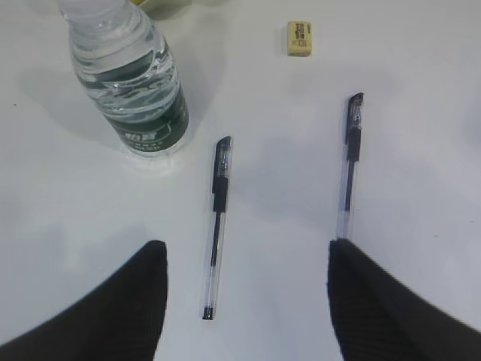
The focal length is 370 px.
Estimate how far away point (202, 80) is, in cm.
35.2
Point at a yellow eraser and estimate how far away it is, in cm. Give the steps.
Pixel: (300, 38)
Edge pixels: (299, 21), (299, 56)
Apparent size = 56 - 21 = 35 px
Real size ≈ 3.5 cm
Distance from the camera = focal length * real size / apparent size = 370 * 3.5 / 35 = 37.0 cm
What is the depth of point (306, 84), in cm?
35.4
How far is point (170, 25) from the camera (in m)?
0.37
